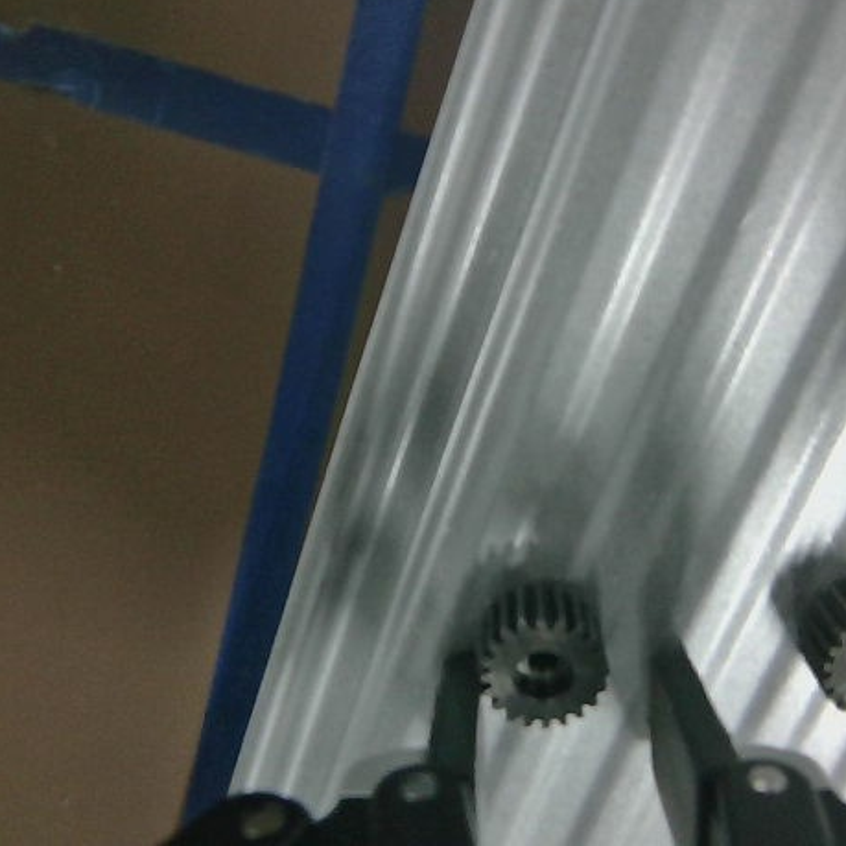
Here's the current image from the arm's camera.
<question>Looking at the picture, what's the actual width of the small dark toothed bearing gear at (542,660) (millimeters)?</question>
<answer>It measures about 21 millimeters.</answer>
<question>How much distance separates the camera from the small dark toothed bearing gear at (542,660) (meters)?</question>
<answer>Its depth is about 0.149 meters.</answer>
